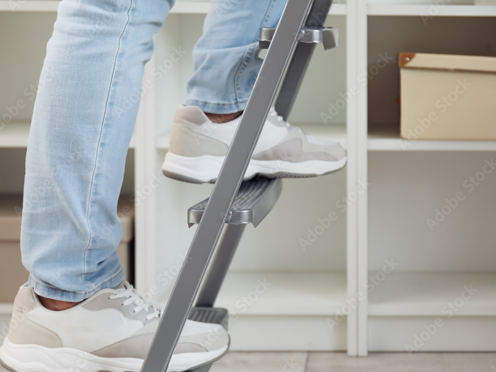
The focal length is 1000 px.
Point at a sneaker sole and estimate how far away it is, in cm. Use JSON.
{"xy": [88, 361], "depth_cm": 118.8}
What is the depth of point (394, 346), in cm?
204.0
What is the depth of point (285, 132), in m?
1.331
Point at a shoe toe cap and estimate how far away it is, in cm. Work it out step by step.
Pixel: (203, 336)
Edge pixels: (180, 336), (228, 337)
Apparent span = sqrt((228 - 180)^2 + (337 - 336)^2) = 48 px
Real span ≈ 5.9 cm
Depth = focal length * real span / apparent span = 1000 * 5.9 / 48 = 122.9 cm
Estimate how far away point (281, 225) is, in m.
2.341
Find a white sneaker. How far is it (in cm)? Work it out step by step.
Pixel: (99, 337)
Edge pixels: (6, 337), (227, 337)
Apparent span = 227 - 6 = 221 px
Real span ≈ 26.4 cm
Depth = focal length * real span / apparent span = 1000 * 26.4 / 221 = 119.5 cm
